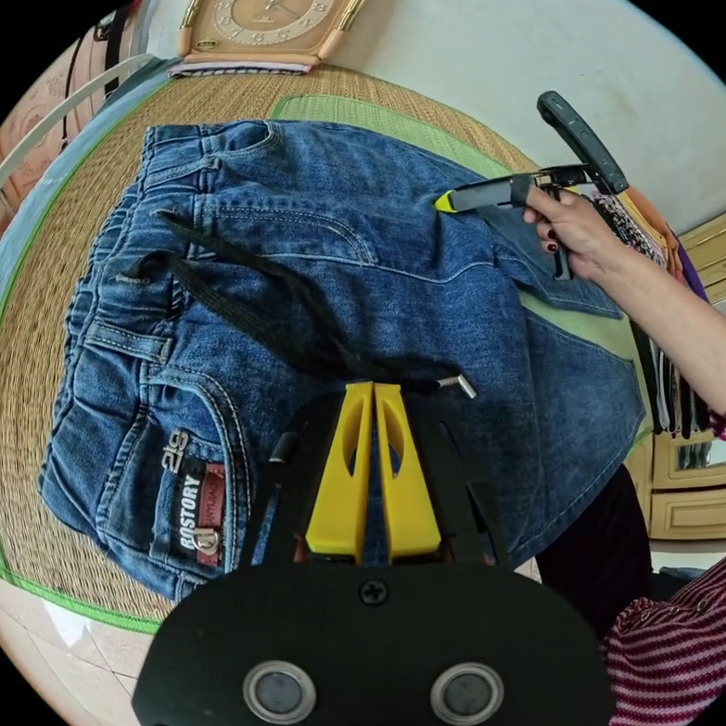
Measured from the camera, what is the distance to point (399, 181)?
0.898 ft

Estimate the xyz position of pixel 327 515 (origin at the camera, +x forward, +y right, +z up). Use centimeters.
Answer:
(6.4, -1.0, -4.2)

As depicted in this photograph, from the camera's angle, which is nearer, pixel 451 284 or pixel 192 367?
pixel 192 367

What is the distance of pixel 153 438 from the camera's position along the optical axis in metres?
0.115

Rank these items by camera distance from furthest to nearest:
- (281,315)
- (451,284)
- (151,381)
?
(451,284) > (281,315) > (151,381)

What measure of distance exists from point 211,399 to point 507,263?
294mm

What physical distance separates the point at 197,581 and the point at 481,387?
23.9cm

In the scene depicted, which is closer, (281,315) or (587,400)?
(281,315)

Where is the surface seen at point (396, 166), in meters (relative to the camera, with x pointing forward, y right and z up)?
(0.282, 0.038, 0.252)

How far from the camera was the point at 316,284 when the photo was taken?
0.184 m

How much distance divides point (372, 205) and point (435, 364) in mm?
175

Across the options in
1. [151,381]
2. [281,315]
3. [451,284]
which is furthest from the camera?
[451,284]

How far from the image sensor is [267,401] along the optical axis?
13.6 centimetres

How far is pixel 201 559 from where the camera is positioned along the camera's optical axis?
0.094m

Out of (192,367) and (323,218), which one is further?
(323,218)

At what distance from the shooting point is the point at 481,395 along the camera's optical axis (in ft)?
0.659

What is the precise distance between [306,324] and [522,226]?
1.408ft

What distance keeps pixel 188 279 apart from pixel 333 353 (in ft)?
0.343

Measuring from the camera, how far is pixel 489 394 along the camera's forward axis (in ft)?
0.657

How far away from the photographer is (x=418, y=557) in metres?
0.056

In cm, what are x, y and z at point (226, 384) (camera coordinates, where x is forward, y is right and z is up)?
(12.6, -7.1, -0.9)

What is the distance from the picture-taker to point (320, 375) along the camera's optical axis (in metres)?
0.163

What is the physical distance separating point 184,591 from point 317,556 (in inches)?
4.25
